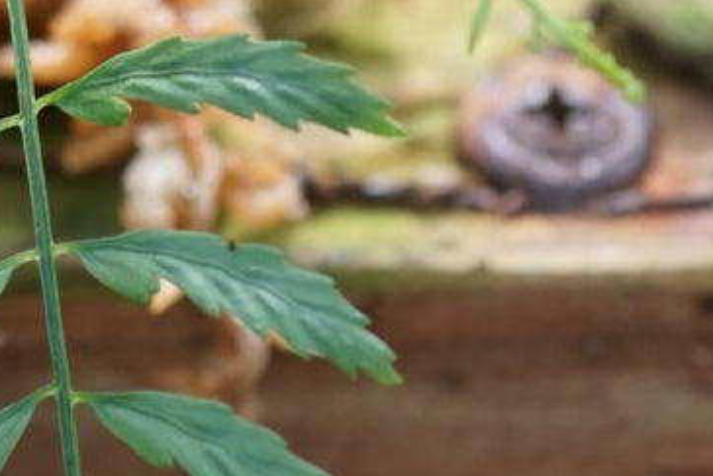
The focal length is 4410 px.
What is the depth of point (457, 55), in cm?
25.0
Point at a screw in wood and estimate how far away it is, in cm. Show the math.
Pixel: (553, 134)
Opposite edges: (461, 114), (651, 149)
Span in pixels = √((651 − 461)² + (149 − 114)²) = 193 px
Physical span ≈ 1.1 cm
Distance = focal length × physical span ÷ span in pixels = 4410 × 1.1 ÷ 193 = 25.1 cm
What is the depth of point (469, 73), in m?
0.248
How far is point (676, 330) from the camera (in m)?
0.243
